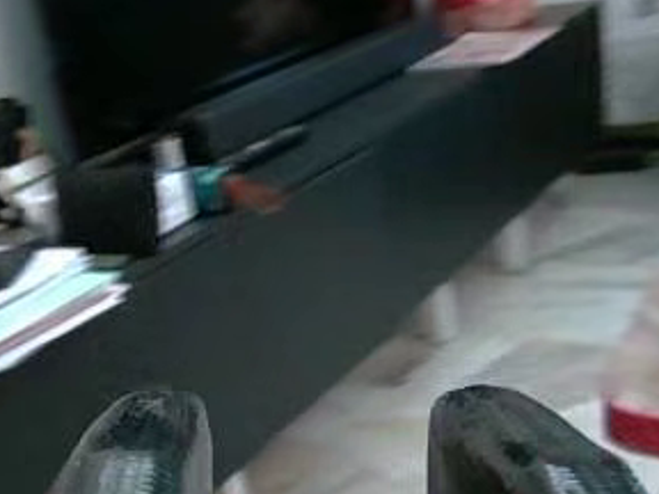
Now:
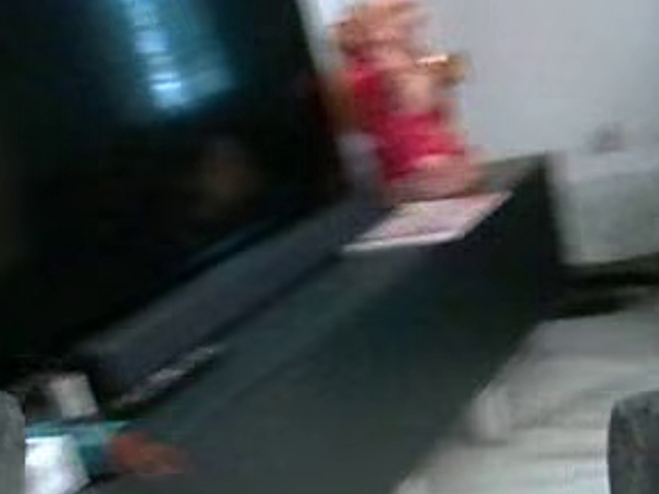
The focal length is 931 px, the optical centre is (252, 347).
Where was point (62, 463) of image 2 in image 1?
[179, 194]
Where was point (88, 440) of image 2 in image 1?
[199, 178]
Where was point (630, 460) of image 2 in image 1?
on the gripper
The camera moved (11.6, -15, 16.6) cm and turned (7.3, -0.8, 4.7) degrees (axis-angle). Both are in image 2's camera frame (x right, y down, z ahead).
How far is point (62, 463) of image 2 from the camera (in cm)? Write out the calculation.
In image 1: (179, 194)
Lens distortion: small
Corrected for the turn = (179, 194) rotated by (-7.3, 0.8, -4.7) degrees = (186, 320)
Parallax in y = 320 - 463 = -143 px
Pixels from centre = 320 - 347 = -27 px
Depth = (focal length * move down - pixels from centre * move ahead) / parallax = (931 * (-15) - (-27) * 16.6) / (-143) = (-13965 - (-448.2)) / (-143) = -13516.8 / (-143) = 94.5 cm
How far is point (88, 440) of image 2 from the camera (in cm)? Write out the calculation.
In image 1: (199, 178)
Lens distortion: small
Corrected for the turn = (199, 178) rotated by (-7.3, 0.8, -4.7) degrees = (204, 303)
Parallax in y = 303 - 440 = -137 px
Pixels from centre = 303 - 347 = -44 px
Depth = (focal length * move down - pixels from centre * move ahead) / parallax = (931 * (-15) - (-44) * 16.6) / (-137) = (-13965 - (-730.4)) / (-137) = -13234.6 / (-137) = 96.6 cm
